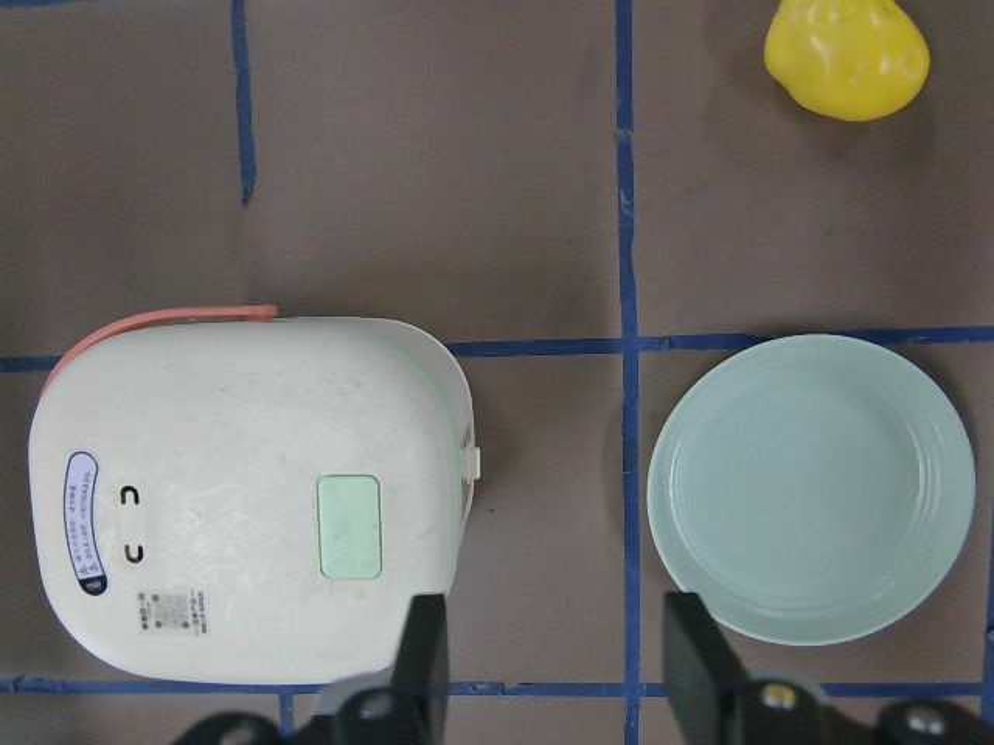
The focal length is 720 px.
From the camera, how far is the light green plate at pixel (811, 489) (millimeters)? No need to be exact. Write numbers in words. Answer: Four hundred fifty-six millimetres.
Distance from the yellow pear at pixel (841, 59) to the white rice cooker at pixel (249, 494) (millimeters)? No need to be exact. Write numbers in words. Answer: Three hundred seventy-six millimetres.
